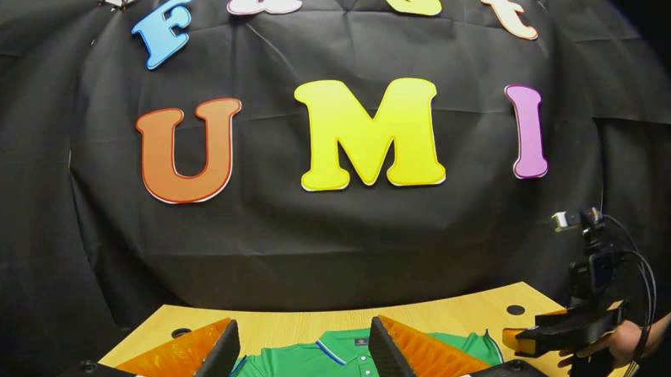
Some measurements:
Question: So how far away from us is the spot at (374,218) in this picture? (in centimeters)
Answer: About 60.8 cm from the camera.

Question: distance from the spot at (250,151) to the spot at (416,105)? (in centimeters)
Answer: It comes to 42.1 cm.

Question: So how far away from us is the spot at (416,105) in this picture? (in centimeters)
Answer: That's 61.6 cm.

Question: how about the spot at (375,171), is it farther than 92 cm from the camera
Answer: no

